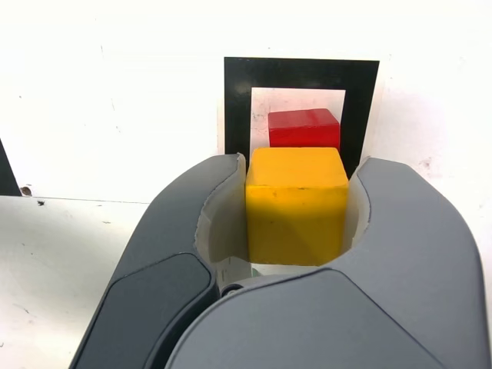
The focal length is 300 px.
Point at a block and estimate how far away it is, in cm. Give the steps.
Location: (297, 128)
Edges: (268, 126), (340, 130)
Span in pixels = √((340 - 268)² + (130 - 126)²) = 72 px
Real span ≈ 4.0 cm
Distance from the camera = focal length × real span / span in pixels = 300 × 4.0 / 72 = 16.7 cm
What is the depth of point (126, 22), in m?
0.184
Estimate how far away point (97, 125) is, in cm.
21.5
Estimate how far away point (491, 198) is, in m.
0.223
